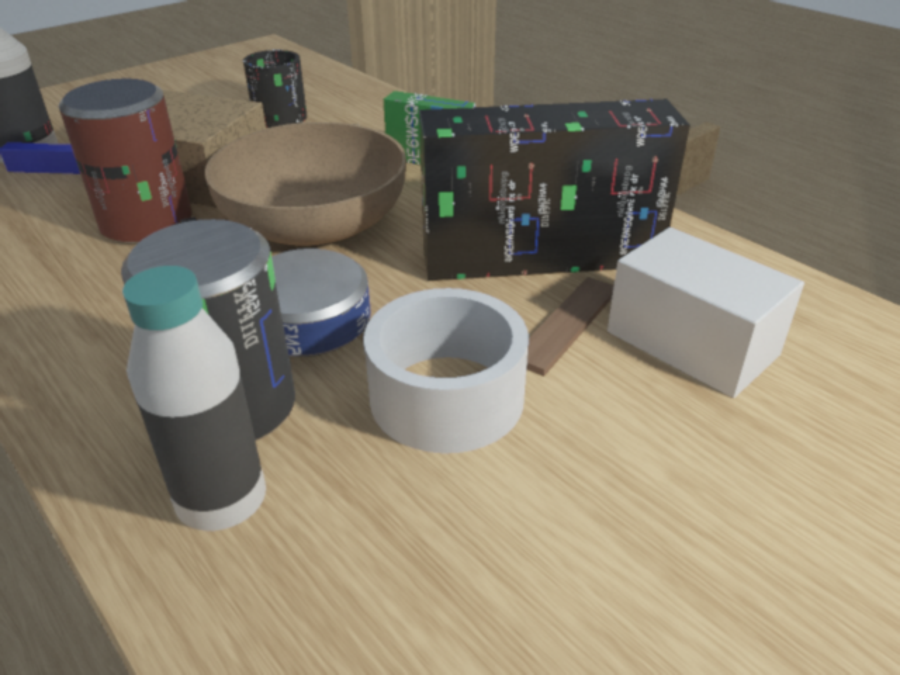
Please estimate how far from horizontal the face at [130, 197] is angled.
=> ~90 degrees
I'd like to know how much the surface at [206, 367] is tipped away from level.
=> ~68 degrees
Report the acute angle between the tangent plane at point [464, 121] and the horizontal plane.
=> ~0 degrees
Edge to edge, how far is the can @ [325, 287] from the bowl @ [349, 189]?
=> ~1.0 inches
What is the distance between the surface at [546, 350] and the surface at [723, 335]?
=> ~4.2 inches
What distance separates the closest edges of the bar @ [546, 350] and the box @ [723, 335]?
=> ~0.5 inches
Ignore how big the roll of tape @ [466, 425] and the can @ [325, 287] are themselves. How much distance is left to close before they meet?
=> ~1.3 inches
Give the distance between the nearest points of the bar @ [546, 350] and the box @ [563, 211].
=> ~0.6 inches
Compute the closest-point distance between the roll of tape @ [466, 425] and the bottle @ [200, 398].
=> ~2.8 inches
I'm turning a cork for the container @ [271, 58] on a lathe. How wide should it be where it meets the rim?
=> ~1.9 inches
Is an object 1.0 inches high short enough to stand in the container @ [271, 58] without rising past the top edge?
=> Yes
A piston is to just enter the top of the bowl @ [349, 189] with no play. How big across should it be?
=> ~6.0 inches
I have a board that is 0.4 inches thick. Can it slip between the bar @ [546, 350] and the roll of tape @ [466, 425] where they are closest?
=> No
